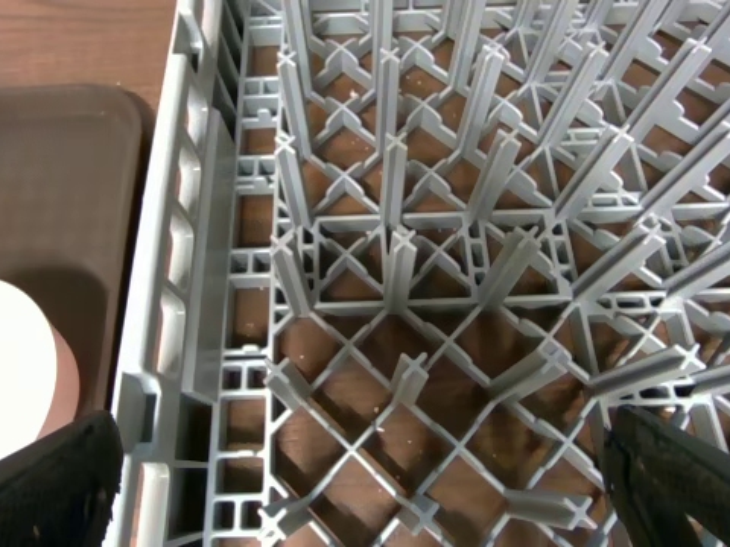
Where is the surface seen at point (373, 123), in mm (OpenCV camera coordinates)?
(5, -102, 337)

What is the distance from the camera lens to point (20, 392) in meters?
0.27

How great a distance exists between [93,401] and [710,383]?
12.96 inches

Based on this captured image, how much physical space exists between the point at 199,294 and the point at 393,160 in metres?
0.12

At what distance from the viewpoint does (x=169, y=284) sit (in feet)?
0.71

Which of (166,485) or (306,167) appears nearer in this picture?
(166,485)

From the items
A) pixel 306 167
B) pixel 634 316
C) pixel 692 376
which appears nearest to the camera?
pixel 692 376

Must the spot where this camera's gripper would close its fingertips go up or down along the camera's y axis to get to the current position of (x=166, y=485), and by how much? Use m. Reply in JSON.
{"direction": "down", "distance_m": 0.053}

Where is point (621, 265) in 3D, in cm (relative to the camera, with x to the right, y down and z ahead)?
(12.2, -0.4, 23.6)

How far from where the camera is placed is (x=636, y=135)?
0.32 meters

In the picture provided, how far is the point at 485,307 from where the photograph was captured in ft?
0.93

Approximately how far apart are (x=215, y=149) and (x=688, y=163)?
0.844ft

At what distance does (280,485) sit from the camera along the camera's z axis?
0.816 feet

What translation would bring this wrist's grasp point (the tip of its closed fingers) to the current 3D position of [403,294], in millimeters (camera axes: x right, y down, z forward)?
(22, -24, 164)

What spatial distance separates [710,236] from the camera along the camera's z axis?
29.4 centimetres

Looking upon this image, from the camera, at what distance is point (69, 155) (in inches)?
13.16

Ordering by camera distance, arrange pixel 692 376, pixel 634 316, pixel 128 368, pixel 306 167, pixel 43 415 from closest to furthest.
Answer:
pixel 128 368
pixel 43 415
pixel 692 376
pixel 634 316
pixel 306 167

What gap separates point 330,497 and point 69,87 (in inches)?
13.00

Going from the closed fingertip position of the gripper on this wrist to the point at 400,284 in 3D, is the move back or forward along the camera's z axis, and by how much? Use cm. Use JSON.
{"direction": "forward", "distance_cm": 15.3}

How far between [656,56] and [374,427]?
1.063 feet

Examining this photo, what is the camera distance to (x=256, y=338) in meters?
0.28

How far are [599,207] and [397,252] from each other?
16.3cm

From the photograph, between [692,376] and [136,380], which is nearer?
[136,380]

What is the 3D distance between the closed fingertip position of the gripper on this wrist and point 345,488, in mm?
181

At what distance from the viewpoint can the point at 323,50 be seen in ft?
1.16

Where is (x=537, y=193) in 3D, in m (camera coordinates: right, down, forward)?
(0.106, -0.049, 0.304)

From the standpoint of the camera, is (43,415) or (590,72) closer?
(43,415)
